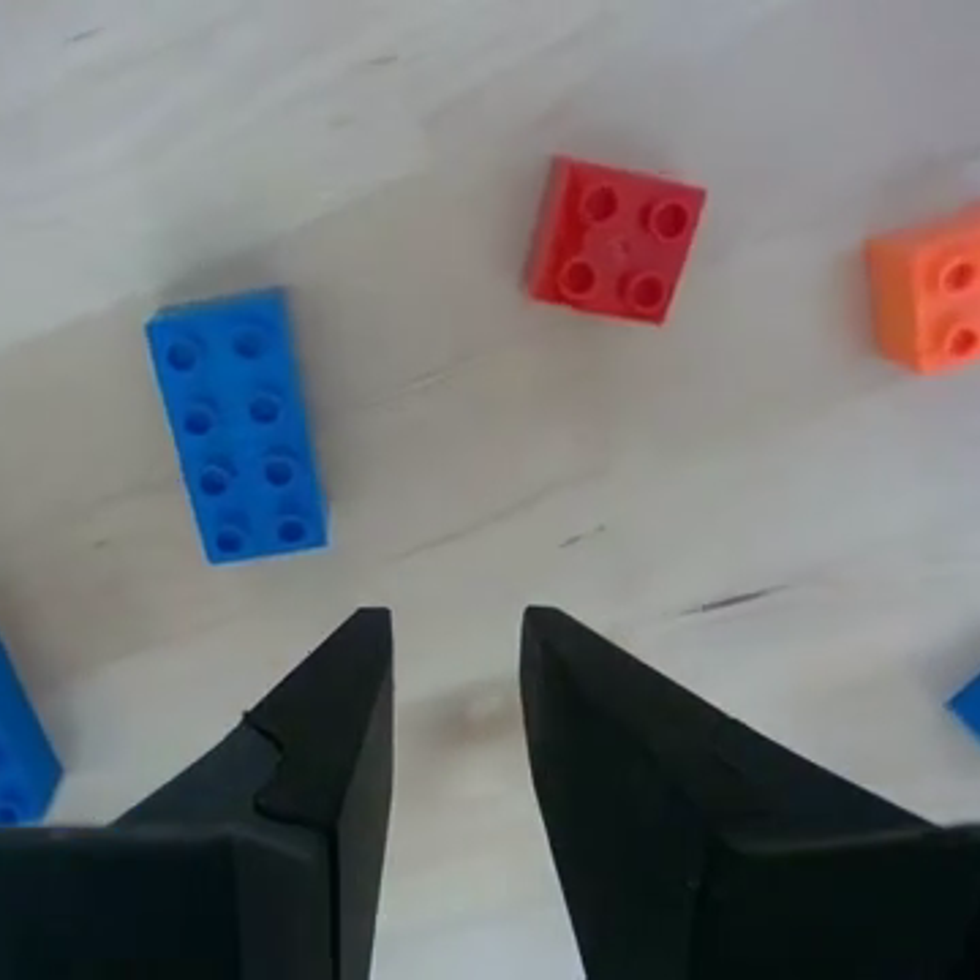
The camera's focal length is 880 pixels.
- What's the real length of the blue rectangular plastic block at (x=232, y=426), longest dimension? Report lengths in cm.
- approx. 6.6 centimetres
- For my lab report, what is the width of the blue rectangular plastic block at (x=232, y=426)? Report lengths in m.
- approx. 0.033 metres
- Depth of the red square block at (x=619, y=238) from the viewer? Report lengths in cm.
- approx. 19.8 centimetres
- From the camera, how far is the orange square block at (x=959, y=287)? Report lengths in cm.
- approx. 20.7 centimetres
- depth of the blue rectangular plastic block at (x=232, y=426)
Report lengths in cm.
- approx. 21.5 centimetres
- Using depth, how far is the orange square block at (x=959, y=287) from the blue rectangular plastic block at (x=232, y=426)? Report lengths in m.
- approx. 0.177 metres
